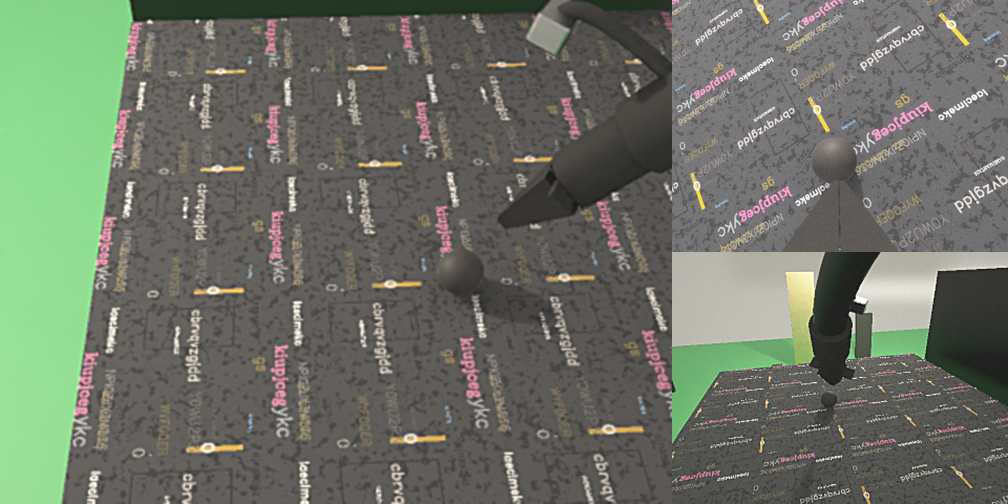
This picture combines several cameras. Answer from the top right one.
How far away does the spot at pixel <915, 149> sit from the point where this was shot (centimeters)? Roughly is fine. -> Roughly 24 cm from the viewpoint.
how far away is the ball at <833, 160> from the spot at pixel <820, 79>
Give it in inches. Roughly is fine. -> Just about 4 in.
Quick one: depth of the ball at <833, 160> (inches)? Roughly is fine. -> 8 in from the camera.
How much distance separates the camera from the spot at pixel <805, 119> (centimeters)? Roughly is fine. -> 27 cm, roughly.
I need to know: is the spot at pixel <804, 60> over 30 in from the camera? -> nope
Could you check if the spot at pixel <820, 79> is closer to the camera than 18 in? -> yep
